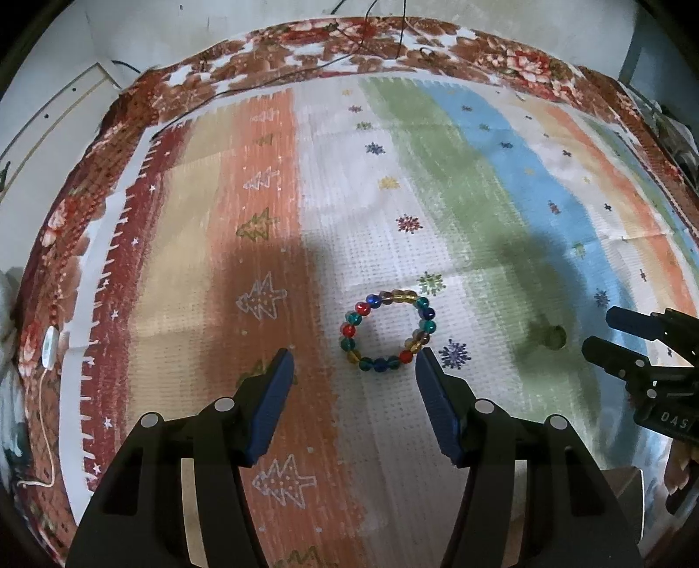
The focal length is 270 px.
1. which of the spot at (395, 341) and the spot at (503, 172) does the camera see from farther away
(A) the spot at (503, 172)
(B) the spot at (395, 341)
(A) the spot at (503, 172)
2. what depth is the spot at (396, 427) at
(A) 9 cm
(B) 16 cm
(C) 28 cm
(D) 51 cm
(B) 16 cm
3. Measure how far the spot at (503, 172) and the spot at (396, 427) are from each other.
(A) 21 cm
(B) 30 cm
(B) 30 cm
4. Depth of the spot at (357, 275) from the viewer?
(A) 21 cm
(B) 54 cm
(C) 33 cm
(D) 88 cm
(A) 21 cm
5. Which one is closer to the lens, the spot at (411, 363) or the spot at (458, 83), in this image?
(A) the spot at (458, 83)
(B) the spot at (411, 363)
(B) the spot at (411, 363)
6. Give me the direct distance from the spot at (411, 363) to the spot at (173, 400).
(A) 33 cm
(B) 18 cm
(B) 18 cm
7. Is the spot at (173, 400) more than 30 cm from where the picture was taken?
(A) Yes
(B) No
(B) No
